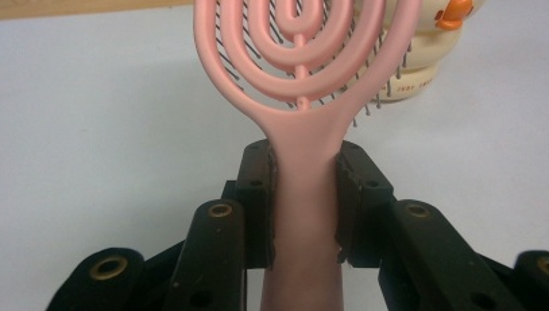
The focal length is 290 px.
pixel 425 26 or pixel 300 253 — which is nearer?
pixel 300 253

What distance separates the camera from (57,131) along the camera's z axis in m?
0.208

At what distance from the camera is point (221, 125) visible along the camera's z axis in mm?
220

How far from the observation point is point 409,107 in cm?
24.3

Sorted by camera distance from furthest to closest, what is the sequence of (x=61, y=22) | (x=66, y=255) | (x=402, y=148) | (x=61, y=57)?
(x=61, y=22)
(x=61, y=57)
(x=402, y=148)
(x=66, y=255)

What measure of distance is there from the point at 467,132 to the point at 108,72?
11.71 inches

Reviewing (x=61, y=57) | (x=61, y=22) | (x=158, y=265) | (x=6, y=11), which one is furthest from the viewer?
(x=6, y=11)

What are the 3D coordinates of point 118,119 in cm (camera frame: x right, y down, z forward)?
(-11.7, -2.7, 21.8)

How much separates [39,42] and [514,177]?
404mm

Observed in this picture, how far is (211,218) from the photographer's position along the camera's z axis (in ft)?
0.233

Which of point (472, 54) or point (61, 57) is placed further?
point (472, 54)

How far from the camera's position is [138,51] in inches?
10.27

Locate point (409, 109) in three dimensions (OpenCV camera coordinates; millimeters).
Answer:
(111, -38, 241)

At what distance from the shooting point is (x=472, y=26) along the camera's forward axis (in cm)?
31.7

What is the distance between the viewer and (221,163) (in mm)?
202

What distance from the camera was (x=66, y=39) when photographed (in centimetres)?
26.4

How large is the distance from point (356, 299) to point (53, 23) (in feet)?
1.140

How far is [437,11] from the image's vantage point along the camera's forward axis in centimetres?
17.1

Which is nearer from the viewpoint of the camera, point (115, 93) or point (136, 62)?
point (115, 93)

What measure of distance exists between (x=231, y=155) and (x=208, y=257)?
0.149 m

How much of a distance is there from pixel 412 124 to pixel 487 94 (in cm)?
8.8

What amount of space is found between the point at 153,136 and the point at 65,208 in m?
0.069

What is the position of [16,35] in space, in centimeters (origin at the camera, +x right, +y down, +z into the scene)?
(-23.3, -10.9, 26.2)
